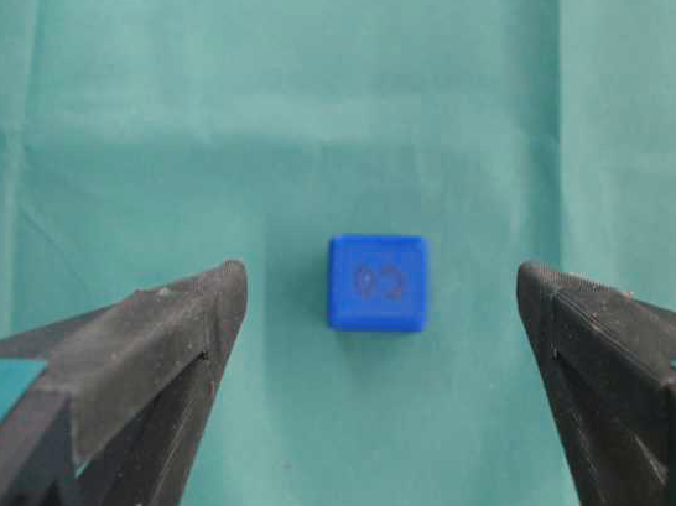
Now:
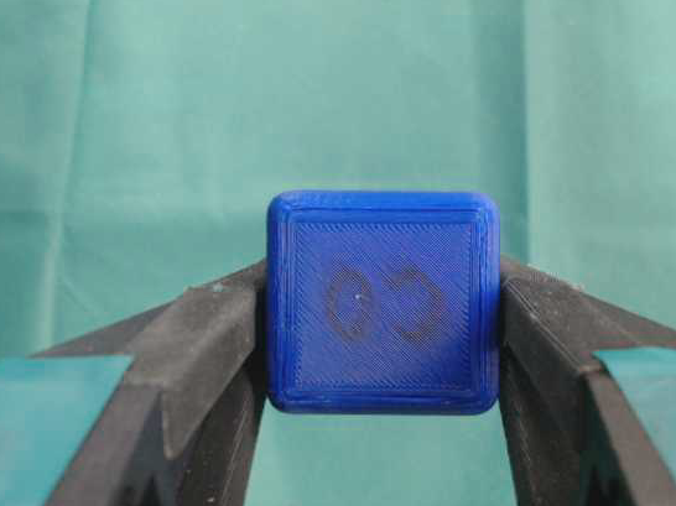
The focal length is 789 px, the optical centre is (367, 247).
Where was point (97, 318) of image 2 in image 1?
[63, 252]
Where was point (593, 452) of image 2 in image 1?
on the gripper
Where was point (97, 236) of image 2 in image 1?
[62, 158]
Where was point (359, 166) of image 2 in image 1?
[365, 79]
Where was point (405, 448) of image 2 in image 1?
[416, 402]
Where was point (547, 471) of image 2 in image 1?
on the gripper
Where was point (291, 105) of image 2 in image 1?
[286, 7]
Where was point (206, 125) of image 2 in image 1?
[187, 30]
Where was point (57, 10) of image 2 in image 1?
out of view
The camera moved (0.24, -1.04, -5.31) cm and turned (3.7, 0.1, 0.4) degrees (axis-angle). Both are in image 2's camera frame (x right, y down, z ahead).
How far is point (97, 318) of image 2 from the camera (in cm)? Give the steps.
Match in image 1: (63, 252)
Lens distortion: small
With the camera's turn undone = (63, 252) rotated by (-3.7, -0.1, -0.4) degrees = (61, 305)
Shift in x = 61 − 97 = -36 px
Pixels from centre = 61 − 367 = -306 px
Depth = (focal length × move right − pixels from centre × move ahead) / shift = (789 × 0.24 − (-306) × (-5.31)) / (-36) = (189.36 − 1624.86) / (-36) = -1435.5 / (-36) = 39.9 cm
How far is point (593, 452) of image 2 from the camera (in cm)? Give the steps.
Match in image 1: it moves with the camera, so can't triangulate
Depth by eye ≈ 10.0 cm
